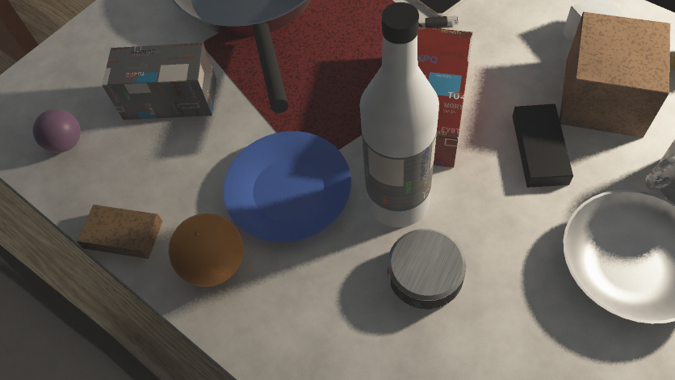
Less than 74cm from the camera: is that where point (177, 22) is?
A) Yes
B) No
B

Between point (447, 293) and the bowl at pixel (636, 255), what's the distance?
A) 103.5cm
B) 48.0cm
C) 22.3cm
C

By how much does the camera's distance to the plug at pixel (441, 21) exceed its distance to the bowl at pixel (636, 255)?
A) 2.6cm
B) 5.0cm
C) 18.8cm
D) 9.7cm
C

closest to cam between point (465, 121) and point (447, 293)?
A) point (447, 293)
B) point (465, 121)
A

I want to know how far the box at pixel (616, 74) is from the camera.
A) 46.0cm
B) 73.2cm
B

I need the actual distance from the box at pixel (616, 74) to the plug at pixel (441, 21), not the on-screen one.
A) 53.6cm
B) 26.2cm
B

